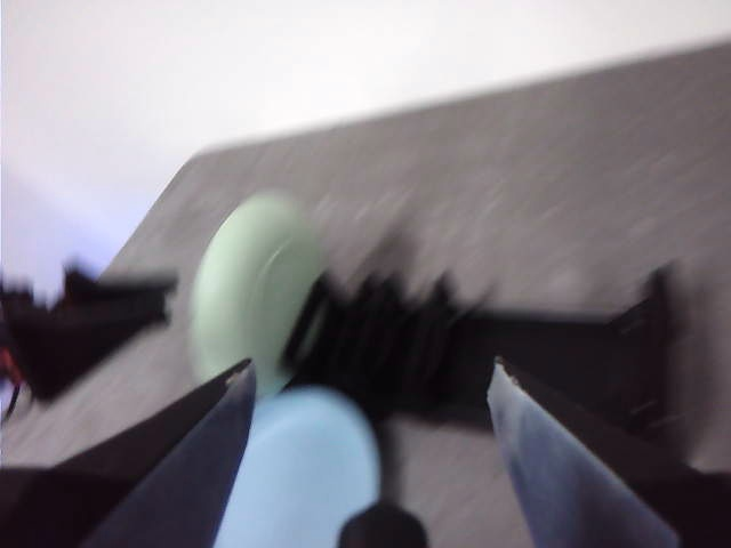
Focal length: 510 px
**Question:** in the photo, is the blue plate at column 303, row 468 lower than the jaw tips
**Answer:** yes

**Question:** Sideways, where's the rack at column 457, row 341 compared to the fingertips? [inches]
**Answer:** right: 3.0in

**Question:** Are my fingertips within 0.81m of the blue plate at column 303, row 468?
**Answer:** yes

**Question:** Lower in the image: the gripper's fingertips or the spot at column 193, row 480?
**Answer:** the spot at column 193, row 480

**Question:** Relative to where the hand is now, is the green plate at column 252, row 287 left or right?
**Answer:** left

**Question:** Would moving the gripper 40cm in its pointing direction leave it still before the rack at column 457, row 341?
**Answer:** no

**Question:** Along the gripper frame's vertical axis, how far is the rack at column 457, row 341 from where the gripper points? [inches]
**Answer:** down: 6.2in

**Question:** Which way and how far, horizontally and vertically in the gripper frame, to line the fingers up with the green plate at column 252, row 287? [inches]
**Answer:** left: 3.9in, down: 3.5in

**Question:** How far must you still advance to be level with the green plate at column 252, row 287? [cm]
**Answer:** 27.0cm

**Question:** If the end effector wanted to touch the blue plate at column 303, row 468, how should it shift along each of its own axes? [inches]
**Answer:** left: 2.6in, down: 10.6in, forward: 10.4in

